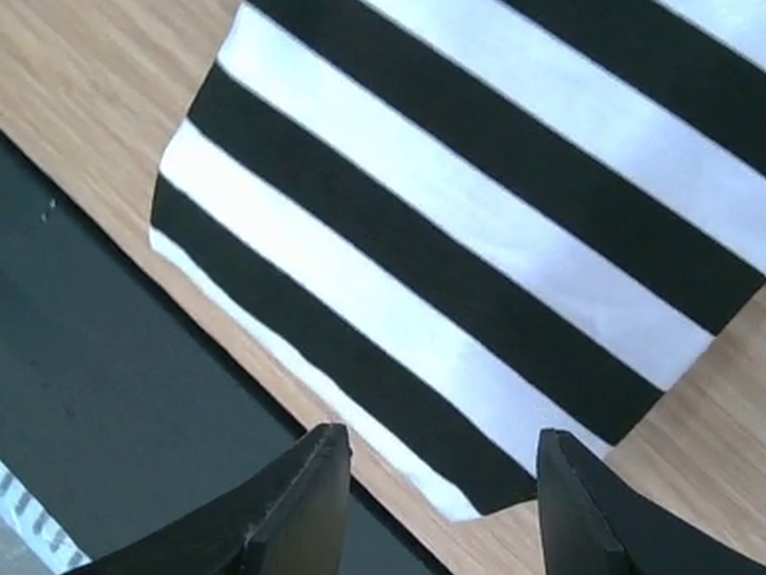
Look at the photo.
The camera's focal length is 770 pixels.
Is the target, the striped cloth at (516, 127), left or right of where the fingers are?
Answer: right
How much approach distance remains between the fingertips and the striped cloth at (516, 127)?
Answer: 9.3 centimeters
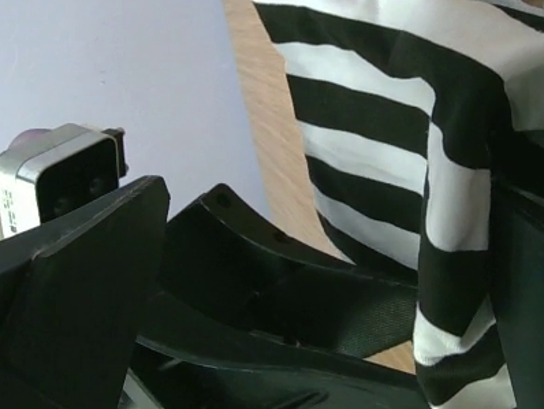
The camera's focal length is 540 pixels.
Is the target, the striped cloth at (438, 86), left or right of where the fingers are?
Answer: right
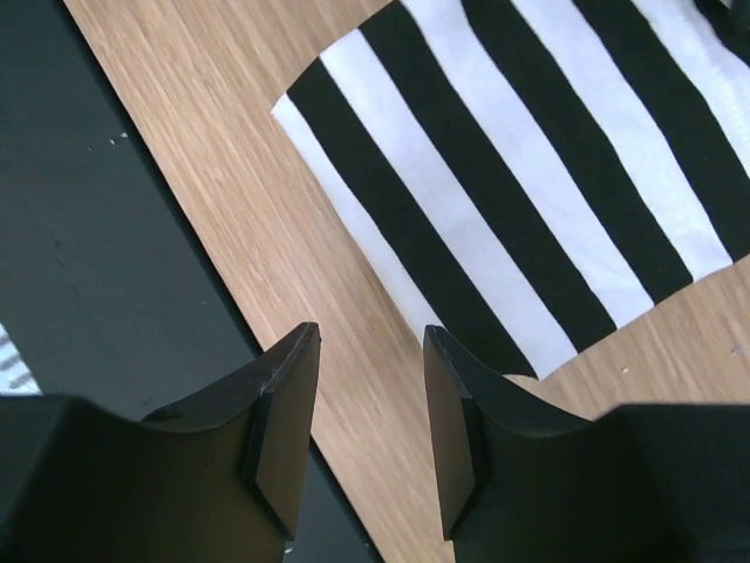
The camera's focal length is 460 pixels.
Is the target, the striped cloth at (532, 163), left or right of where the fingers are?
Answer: right
